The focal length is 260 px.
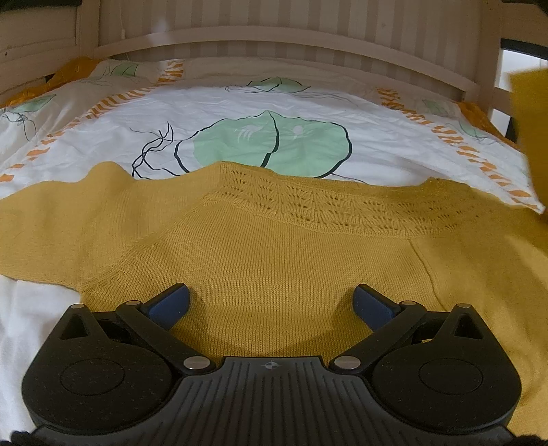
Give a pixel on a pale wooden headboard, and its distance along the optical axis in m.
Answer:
(274, 41), 0.799 m

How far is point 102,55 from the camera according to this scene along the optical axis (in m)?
0.755

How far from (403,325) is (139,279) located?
0.407ft

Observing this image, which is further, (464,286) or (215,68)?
(215,68)

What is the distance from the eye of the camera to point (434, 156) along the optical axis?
0.305 meters

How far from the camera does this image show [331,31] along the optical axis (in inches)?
30.80

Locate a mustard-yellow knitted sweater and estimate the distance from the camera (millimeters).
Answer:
(274,268), 137 millimeters

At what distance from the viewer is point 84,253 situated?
127mm

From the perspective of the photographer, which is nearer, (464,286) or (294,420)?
(294,420)

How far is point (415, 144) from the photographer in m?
0.342

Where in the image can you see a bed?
(42, 343)

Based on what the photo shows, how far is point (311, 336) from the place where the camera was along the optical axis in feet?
0.351

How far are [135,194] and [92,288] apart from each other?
99 millimetres

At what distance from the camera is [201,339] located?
10.5 cm

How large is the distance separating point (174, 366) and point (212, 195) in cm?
15.1

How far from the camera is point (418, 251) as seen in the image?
5.89 inches

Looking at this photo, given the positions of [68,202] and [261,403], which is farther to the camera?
[68,202]

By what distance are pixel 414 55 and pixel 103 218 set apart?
4.072 ft

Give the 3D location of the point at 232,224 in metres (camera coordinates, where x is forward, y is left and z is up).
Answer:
(0.166, 0.025, 0.004)

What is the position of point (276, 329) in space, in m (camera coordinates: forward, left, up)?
(0.108, -0.003, -0.044)
